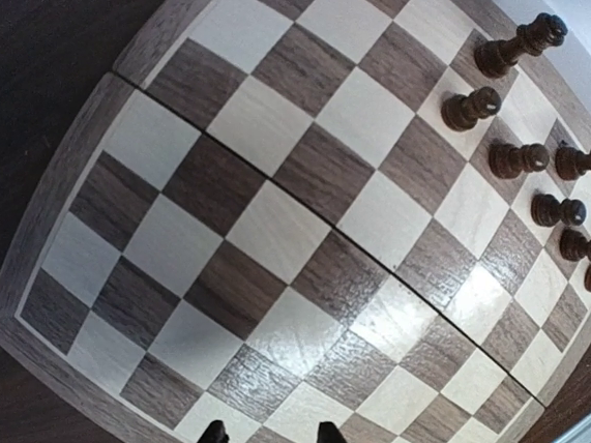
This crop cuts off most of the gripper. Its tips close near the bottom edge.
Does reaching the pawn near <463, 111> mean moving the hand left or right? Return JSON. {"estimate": "right"}
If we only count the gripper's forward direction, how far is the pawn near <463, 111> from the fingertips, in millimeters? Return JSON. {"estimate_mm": 66}
